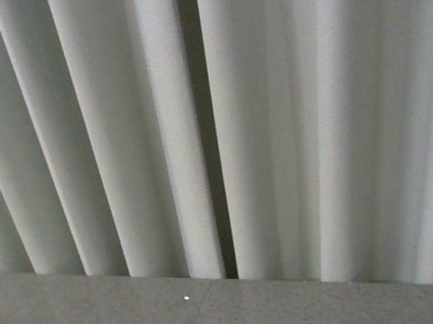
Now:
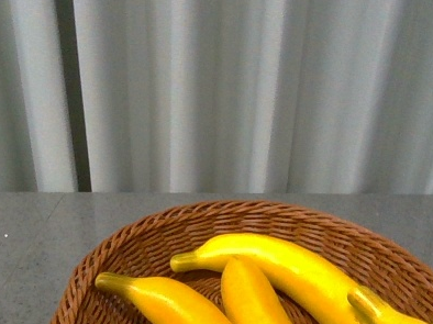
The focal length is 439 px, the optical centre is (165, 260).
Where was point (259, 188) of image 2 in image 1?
[430, 278]
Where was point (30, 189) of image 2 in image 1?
[181, 273]
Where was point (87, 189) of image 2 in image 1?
[234, 273]
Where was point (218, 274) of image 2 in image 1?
out of view
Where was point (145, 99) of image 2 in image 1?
[293, 188]
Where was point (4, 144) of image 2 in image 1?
[156, 233]
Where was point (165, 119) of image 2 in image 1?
[315, 208]
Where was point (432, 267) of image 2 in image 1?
out of view
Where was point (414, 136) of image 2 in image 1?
out of view
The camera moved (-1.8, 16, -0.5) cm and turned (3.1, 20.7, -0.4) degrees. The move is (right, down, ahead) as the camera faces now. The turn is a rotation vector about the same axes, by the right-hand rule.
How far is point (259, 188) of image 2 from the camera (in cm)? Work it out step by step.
In image 1: (430, 278)
Lens distortion: small
Corrected for the turn = (430, 278) rotated by (-3.1, -20.7, 0.4) degrees = (246, 299)
Parallax in y = 299 - 188 = 111 px
Pixels from centre = 299 - 260 = 39 px
Depth = (focal length * move down - pixels from centre * move ahead) / parallax = (439 * 16 - 39 * (-0.5)) / 111 = (7024 - (-19.5)) / 111 = 7043.5 / 111 = 63.5 cm
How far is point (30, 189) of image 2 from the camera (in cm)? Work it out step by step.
In image 1: (181, 273)
Lens distortion: small
Corrected for the turn = (181, 273) rotated by (-3.1, -20.7, 0.4) degrees = (17, 298)
Parallax in y = 298 - 189 = 109 px
Pixels from centre = 298 - 260 = 38 px
Depth = (focal length * move down - pixels from centre * move ahead) / parallax = (439 * 16 - 38 * (-0.5)) / 109 = (7024 - (-19)) / 109 = 7043 / 109 = 64.6 cm
